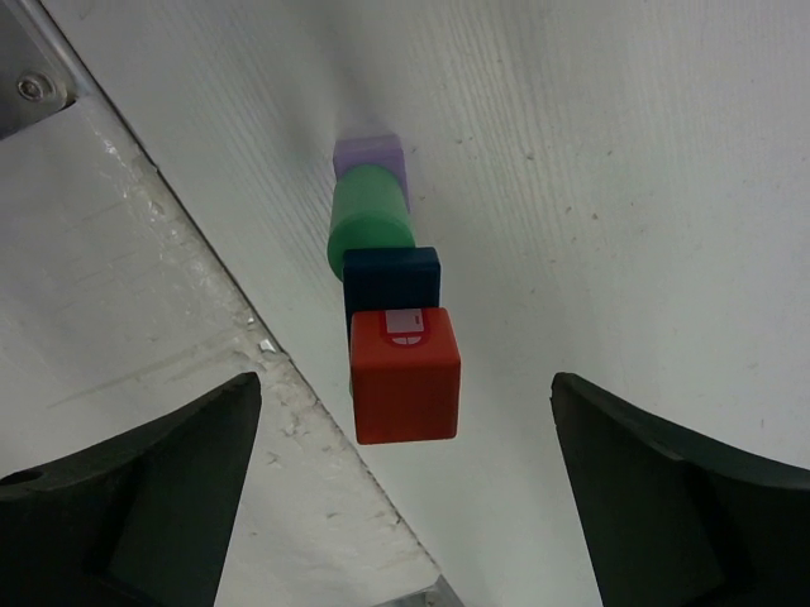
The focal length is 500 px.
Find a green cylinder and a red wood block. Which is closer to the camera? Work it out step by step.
Green cylinder: at (370, 209), depth ≈ 16.0 cm
Red wood block: at (406, 361), depth ≈ 13.4 cm
Comparison: 13.4 < 16.0
Answer: red wood block
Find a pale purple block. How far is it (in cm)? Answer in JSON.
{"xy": [381, 151], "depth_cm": 21.4}
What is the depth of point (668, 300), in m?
0.293
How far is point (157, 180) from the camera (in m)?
0.225
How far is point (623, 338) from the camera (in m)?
0.304
